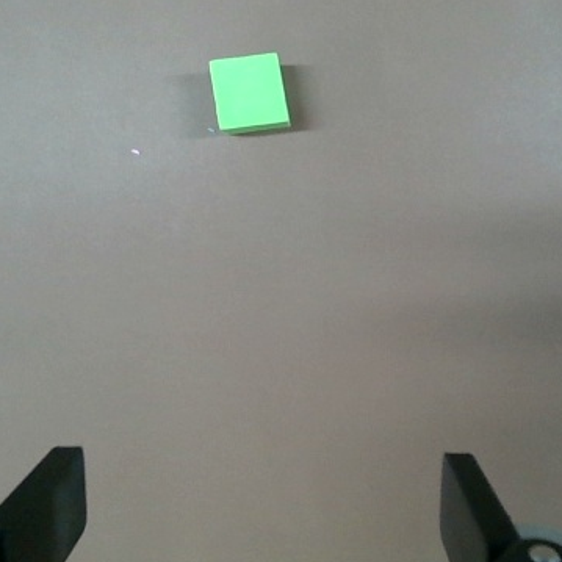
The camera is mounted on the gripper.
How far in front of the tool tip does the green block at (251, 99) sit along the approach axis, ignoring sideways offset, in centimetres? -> About 36.8 centimetres.
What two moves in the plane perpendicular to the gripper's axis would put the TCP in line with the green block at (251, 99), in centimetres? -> It's 3.4 centimetres left and 16.2 centimetres up.
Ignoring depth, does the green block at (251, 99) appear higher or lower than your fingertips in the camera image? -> The green block at (251, 99) is higher in the camera image.
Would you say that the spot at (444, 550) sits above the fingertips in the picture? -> No.
